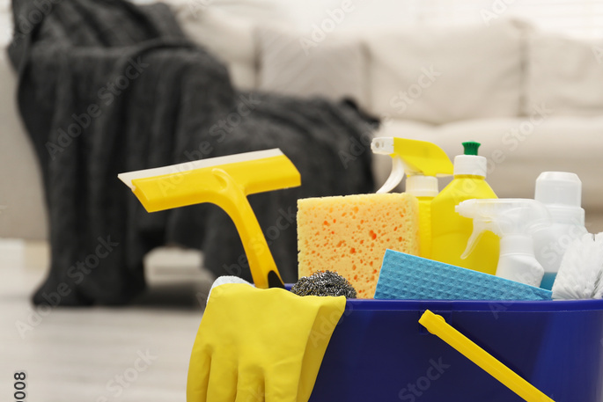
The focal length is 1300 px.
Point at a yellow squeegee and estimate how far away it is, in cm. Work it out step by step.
Pixel: (224, 195)
Endpoints: (124, 172), (298, 185)
Apparent size = √((298 − 124)² + (185 − 172)²) = 174 px
Physical size ≈ 16.9 cm
Distance from the camera = focal length × physical size ÷ apparent size = 1300 × 16.9 ÷ 174 = 126.3 cm
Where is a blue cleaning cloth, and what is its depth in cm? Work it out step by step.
Pixel: (445, 281)
Endpoints: (380, 274), (551, 296)
Apparent size = √((551 − 380)² + (296 − 274)²) = 172 px
Physical size ≈ 15.4 cm
Distance from the camera = focal length × physical size ÷ apparent size = 1300 × 15.4 ÷ 172 = 116.4 cm
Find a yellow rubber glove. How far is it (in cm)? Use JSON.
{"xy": [257, 366], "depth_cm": 111.6}
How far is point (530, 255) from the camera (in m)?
1.220
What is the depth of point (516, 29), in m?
4.148
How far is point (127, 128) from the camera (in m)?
3.030
